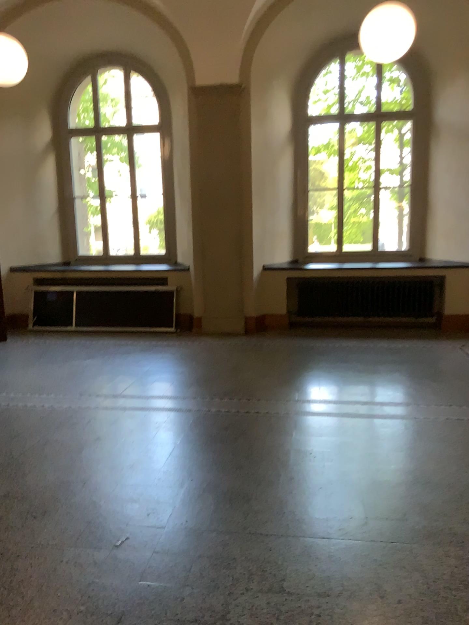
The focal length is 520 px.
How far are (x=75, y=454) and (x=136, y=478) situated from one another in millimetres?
578

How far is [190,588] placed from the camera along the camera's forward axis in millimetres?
2141

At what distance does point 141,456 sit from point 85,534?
86 cm

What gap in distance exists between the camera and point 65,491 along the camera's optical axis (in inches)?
116

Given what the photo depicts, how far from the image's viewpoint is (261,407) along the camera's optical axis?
423 centimetres

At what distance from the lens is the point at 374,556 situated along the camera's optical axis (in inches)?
90.7

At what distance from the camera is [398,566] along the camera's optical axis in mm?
2236

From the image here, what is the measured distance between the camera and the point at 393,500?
2758 millimetres

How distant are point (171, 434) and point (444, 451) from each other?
6.03ft

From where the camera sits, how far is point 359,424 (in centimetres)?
381

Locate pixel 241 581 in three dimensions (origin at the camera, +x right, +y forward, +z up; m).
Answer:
(0.03, 2.18, -1.15)

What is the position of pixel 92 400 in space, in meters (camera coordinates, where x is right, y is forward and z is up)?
(-1.20, 4.44, -0.81)

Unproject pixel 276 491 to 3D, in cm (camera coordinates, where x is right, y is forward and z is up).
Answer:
(24, 290, -103)

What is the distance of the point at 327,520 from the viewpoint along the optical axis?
2.59 metres

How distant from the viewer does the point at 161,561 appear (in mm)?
2309
